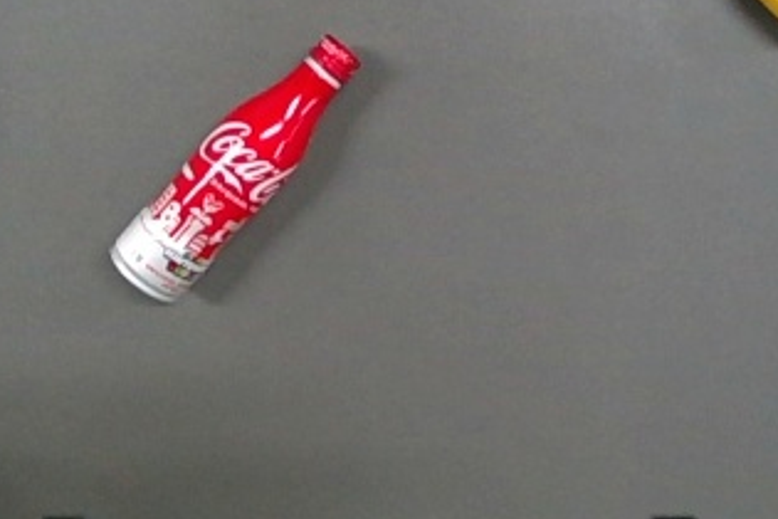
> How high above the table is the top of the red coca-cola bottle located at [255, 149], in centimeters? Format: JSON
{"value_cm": 4.6}
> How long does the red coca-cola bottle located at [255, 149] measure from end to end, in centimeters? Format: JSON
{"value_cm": 19.3}
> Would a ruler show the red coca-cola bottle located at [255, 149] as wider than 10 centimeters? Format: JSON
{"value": false}
